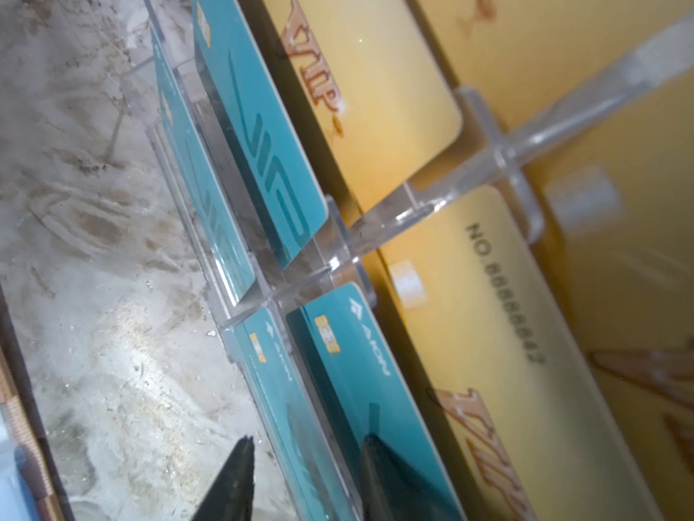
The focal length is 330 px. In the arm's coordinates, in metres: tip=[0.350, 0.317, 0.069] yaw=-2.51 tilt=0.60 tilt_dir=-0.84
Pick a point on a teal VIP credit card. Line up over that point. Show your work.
Teal VIP credit card: at (283, 188)
Spot straight below the gripper: (307, 445)
Error right in the picture ~ -0.006 m
Error up in the picture ~ 0.071 m
Picture right, in the arm's axes = (cos(yaw), sin(yaw)) = (cos(-2.51), sin(-2.51)) = (-0.807, -0.590)
Picture up, in the arm's axes = (-sin(yaw), cos(yaw)) = (0.590, -0.807)
Move = error right * picture right + error up * picture up = -0.006 * (-0.807, -0.590) + 0.071 * (0.590, -0.807) = (0.047, -0.054) m
Goal = tip + move = (0.350, 0.317) + (0.047, -0.054) = (0.397, 0.263) m
Distance to move = sqrt(0.047**2 + (-0.054)**2) = 0.072 m
Lined up before the move (within 0.02 m)? 0.072 >= 0.02, so no
